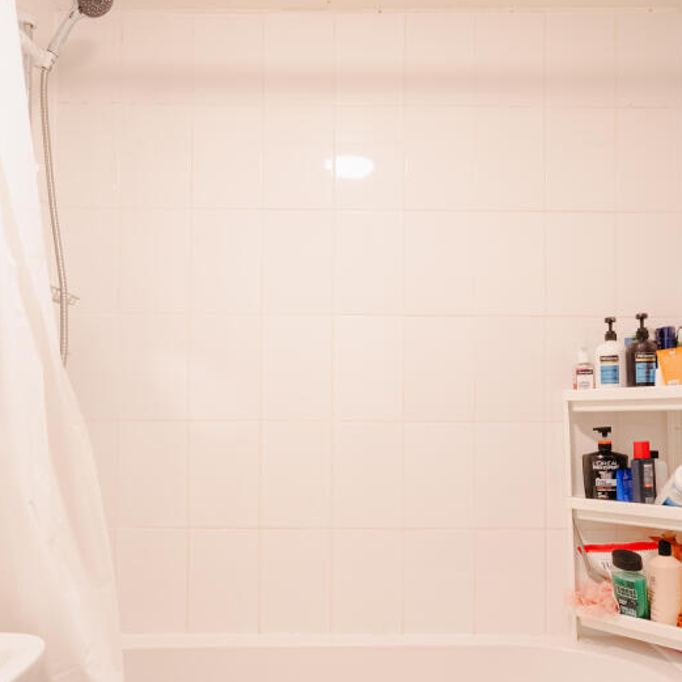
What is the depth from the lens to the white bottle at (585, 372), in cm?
165.1
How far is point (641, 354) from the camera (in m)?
1.56
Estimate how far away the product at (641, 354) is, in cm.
159.1
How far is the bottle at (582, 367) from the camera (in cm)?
165.1
